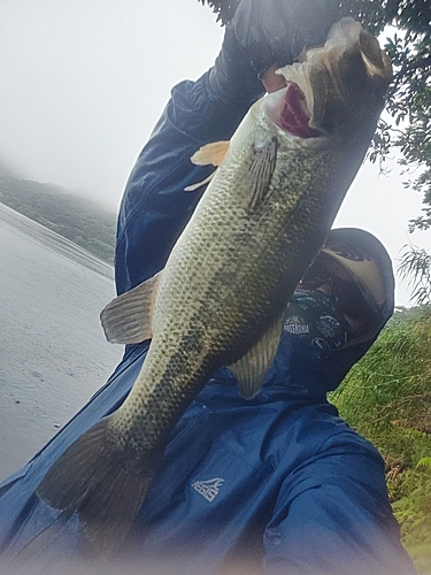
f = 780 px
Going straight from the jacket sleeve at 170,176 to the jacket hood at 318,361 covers 14.4 in.
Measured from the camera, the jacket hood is 47.3 in away.
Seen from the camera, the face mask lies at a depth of 44.7 in.
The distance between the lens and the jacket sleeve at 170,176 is 47.6 in.
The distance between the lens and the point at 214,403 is 45.9 in.
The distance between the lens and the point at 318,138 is 38.5 in.
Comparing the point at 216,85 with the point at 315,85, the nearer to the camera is the point at 315,85.
